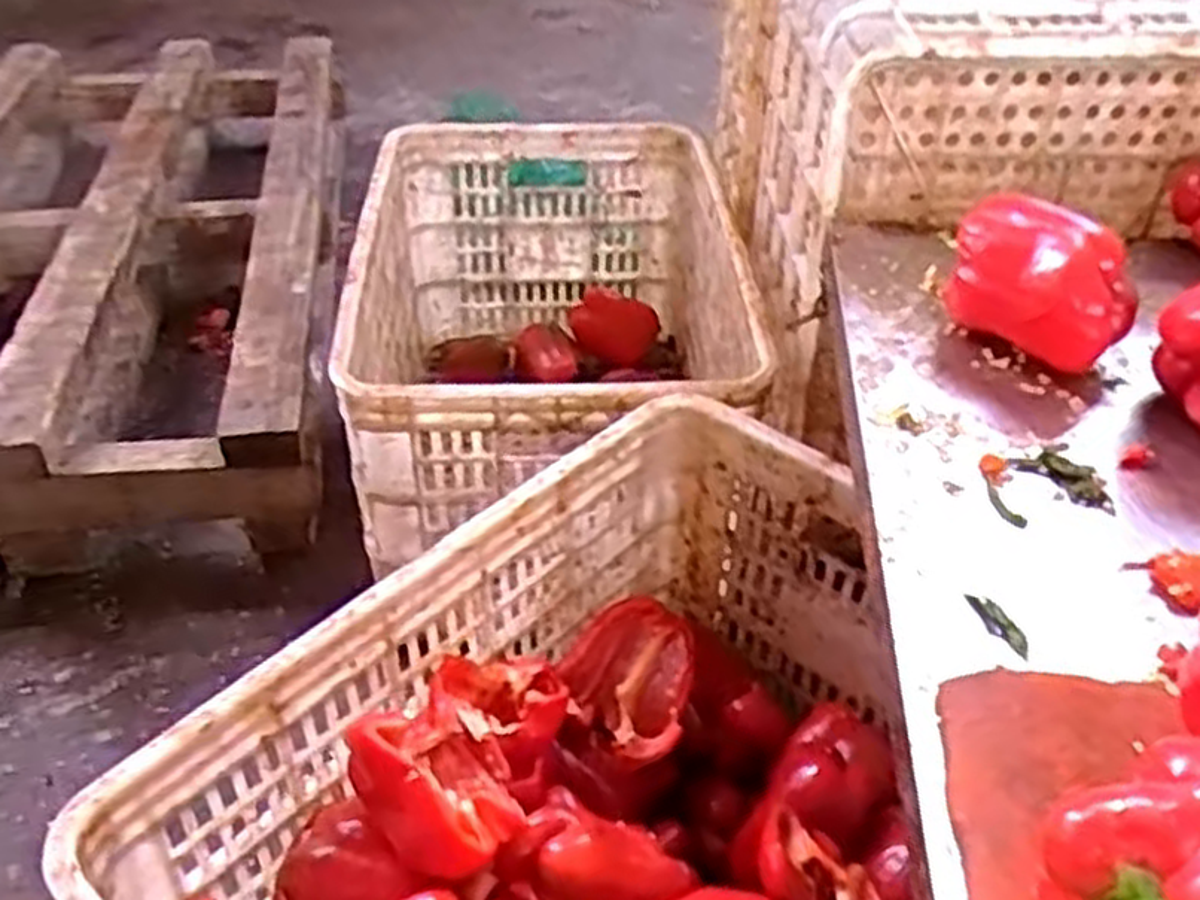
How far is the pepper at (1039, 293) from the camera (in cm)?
65.8
